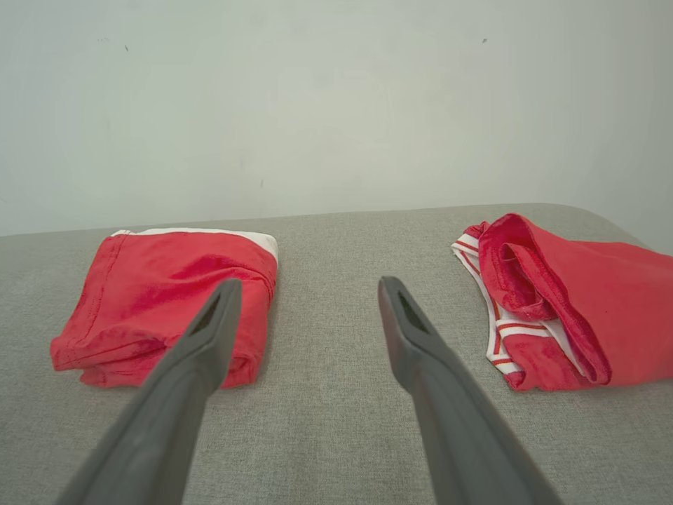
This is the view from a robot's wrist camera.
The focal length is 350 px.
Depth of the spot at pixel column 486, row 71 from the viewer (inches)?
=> 22.3 in.
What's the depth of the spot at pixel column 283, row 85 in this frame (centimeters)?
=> About 58.3 cm from the camera.
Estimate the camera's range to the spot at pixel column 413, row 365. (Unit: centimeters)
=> I'd estimate 7.9 cm.
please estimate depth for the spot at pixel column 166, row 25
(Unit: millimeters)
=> Its depth is about 544 mm.
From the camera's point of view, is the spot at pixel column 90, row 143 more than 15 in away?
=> yes
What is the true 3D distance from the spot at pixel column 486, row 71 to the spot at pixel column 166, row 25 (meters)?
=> Looks like 0.513 m.
